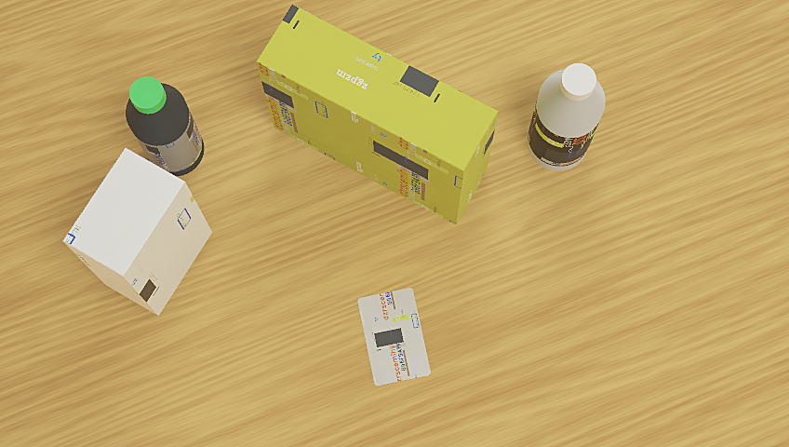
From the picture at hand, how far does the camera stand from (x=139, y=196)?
1.095 metres

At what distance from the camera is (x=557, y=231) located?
125.4 centimetres

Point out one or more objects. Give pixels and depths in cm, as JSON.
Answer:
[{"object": "bottle", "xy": [566, 117], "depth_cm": 115.0}]

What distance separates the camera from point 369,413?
1.207m

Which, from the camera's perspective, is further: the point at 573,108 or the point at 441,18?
the point at 441,18

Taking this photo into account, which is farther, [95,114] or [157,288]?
[95,114]

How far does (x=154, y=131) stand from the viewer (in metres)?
1.161

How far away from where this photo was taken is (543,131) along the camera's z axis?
1.191 metres

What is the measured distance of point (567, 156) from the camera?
1229 millimetres

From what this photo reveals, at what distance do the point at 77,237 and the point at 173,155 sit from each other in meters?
0.161

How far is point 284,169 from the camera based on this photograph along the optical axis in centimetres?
127.3

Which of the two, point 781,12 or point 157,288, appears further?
point 781,12

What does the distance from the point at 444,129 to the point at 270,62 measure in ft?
0.533

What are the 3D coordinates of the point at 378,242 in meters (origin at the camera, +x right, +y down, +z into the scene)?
(-0.016, 0.018, 1.252)

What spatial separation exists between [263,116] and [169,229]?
206 mm

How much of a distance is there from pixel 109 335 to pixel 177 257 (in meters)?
0.110

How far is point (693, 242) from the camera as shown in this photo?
1250 millimetres

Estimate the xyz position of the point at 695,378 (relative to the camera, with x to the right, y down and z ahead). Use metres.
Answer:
(0.283, 0.145, 1.214)
